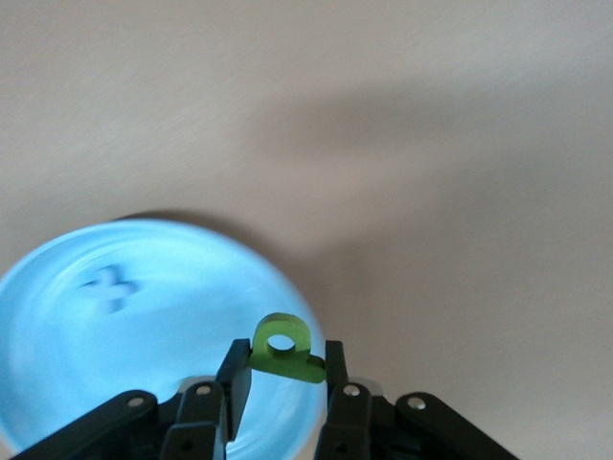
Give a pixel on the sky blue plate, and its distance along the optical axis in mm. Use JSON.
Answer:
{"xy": [144, 315], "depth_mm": 229}

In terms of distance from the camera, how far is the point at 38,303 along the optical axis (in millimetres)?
218

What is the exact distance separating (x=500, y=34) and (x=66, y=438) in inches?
10.12

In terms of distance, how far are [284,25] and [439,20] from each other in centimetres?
8.3

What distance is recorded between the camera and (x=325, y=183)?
8.63 inches

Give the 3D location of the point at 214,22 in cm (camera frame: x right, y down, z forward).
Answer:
(-5.0, -11.1, 19.3)

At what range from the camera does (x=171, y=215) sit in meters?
0.219

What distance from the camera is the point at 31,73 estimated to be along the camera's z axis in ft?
0.639

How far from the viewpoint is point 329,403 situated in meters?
0.112

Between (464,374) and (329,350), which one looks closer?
(329,350)

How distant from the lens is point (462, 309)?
0.810ft

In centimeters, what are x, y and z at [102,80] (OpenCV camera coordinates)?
(-11.1, -8.2, 19.8)

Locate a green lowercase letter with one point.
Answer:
[283, 346]

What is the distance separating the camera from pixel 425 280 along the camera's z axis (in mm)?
240

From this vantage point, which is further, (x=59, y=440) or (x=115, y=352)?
(x=115, y=352)

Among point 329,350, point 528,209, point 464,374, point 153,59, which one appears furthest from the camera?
point 464,374

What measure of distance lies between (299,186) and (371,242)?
0.186ft

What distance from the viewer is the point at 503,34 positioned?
7.99 inches

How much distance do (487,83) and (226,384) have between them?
20.6 cm
